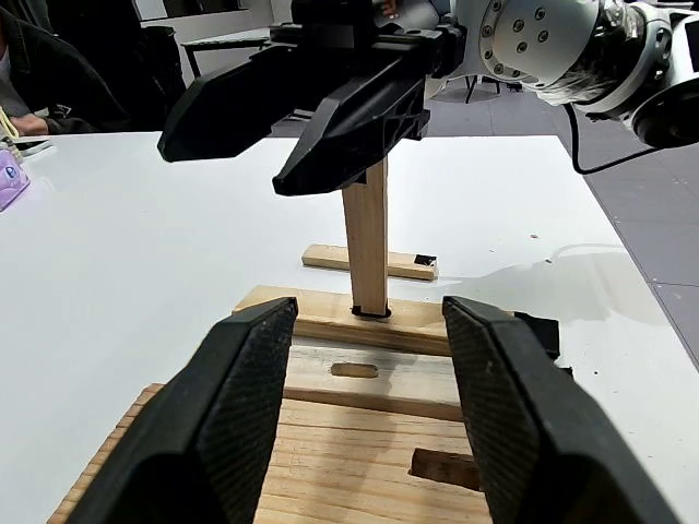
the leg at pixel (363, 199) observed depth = 19 centimeters
